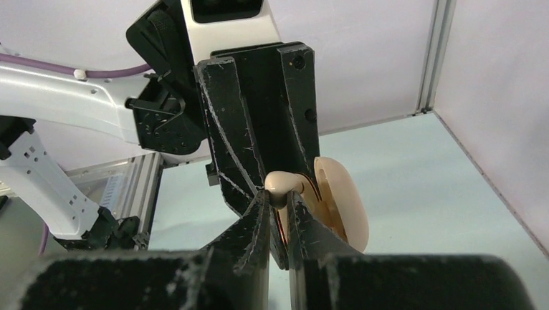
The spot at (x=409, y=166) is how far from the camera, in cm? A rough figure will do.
67 centimetres
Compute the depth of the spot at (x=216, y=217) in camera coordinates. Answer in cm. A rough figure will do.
66 centimetres
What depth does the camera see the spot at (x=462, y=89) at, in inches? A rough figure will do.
26 inches
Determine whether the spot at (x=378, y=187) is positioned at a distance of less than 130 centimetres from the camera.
yes
